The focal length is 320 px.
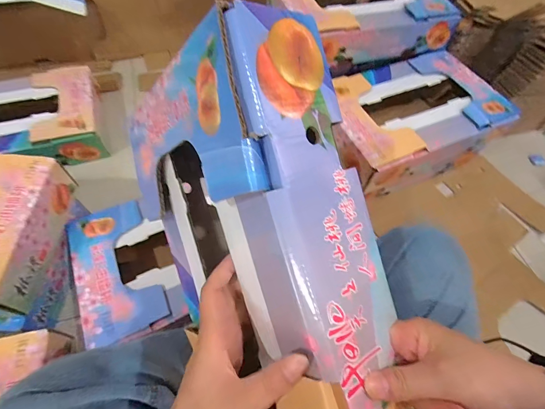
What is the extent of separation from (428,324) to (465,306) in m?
0.17

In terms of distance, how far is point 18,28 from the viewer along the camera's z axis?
88.1cm

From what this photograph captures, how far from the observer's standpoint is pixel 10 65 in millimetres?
962

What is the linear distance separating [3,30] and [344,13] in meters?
0.92

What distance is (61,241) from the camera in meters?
0.61

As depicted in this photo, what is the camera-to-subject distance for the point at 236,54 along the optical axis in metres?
0.21

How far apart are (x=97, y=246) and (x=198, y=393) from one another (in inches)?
17.87

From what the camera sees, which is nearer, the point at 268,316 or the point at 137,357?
the point at 268,316

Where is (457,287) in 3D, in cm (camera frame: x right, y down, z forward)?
(23.5, 10.4, 39.9)

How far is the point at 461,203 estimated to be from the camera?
0.78 metres

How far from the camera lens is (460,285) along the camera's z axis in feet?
1.31

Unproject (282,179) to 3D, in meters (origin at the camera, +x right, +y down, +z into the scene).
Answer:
(0.007, -0.017, 0.216)

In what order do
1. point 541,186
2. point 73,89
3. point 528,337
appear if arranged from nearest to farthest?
point 528,337
point 73,89
point 541,186

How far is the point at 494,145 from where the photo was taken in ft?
3.07

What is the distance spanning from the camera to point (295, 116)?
0.750 ft

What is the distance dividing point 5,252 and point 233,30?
0.49m

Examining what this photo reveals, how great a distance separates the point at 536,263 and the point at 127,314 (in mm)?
839

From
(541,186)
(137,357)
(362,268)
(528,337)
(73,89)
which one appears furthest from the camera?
(541,186)

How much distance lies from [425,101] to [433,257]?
19.10 inches

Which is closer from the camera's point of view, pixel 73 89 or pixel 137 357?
pixel 137 357

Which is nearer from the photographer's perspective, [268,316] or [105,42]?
[268,316]

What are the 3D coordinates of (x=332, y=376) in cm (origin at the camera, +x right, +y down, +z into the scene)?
(4.2, 11.7, 22.2)

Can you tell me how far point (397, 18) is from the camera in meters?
0.69
